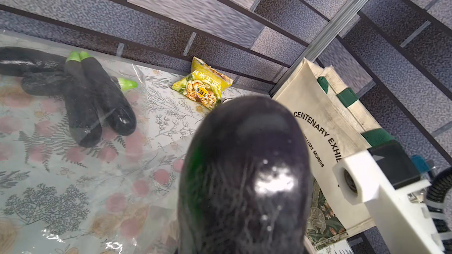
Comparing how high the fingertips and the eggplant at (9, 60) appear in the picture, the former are lower.
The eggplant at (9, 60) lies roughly 16.7 in from the fingertips.
